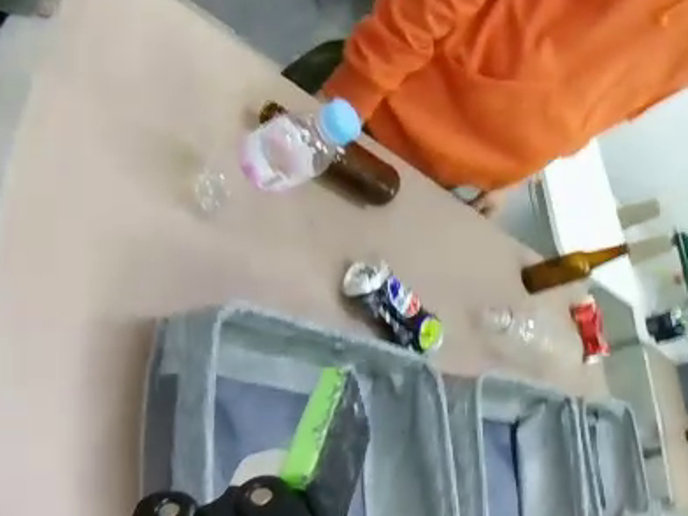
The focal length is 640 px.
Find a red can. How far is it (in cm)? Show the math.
Pixel: (588, 329)
Edge pixels: (582, 302), (598, 356)
Span in the image = √((598 − 582)² + (356 − 302)²) = 56 px
Physical span ≈ 11.5 cm
Depth = focal length × physical span / span in the image = 640 × 11.5 / 56 = 131.4 cm
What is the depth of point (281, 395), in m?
0.522
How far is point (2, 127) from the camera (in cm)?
126.2
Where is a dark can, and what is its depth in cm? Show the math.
Pixel: (395, 306)
Edge pixels: (349, 266), (438, 348)
Span in the image = √((438 − 349)² + (348 − 266)²) = 121 px
Physical span ≈ 13.5 cm
Depth = focal length × physical span / span in the image = 640 × 13.5 / 121 = 71.4 cm
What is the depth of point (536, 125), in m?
0.874
